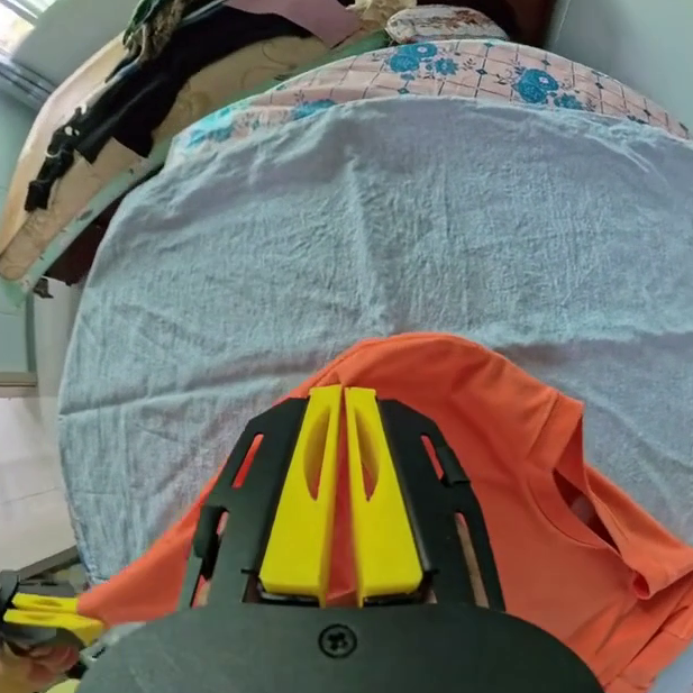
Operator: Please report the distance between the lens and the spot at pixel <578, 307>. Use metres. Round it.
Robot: 0.23 metres
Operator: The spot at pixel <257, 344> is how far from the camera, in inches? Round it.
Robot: 11 inches
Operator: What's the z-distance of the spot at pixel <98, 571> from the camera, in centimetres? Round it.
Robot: 30 centimetres
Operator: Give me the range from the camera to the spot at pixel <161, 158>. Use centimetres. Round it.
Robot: 93 centimetres
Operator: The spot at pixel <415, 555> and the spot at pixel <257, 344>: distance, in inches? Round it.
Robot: 10 inches
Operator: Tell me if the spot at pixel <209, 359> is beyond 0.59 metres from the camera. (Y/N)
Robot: N
